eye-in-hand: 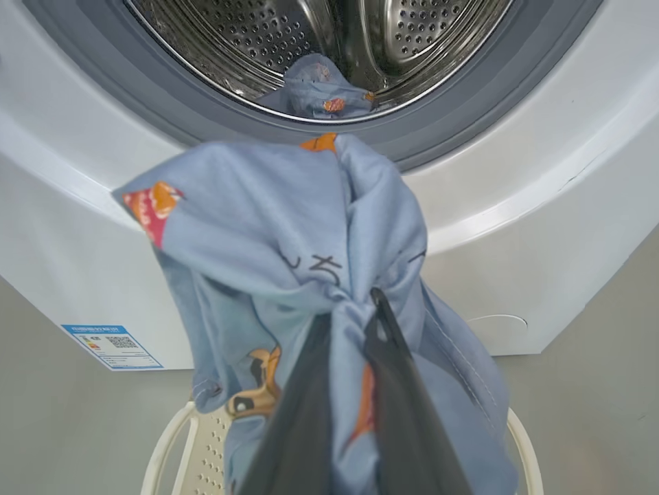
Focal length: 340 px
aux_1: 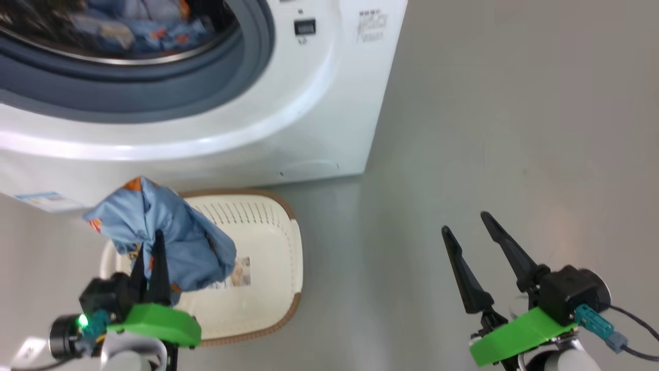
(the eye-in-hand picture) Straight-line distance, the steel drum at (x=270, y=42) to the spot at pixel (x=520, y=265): 0.409 m.
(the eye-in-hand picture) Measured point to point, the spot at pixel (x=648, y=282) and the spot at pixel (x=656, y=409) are 0.243 m apart.
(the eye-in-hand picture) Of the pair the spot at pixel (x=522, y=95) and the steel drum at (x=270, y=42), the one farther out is the steel drum at (x=270, y=42).
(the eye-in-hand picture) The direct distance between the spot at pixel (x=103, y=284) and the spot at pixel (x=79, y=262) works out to 0.027 m.
